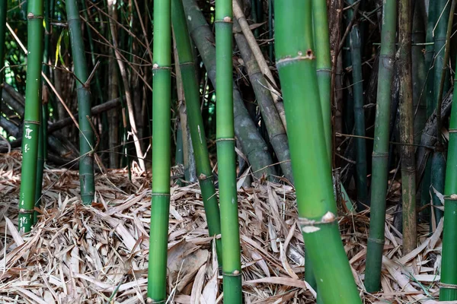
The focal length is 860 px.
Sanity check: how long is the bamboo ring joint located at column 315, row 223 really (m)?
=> 0.09 m
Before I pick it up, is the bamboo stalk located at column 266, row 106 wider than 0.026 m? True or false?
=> true
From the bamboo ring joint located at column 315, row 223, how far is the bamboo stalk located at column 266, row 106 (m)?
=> 1.39 m
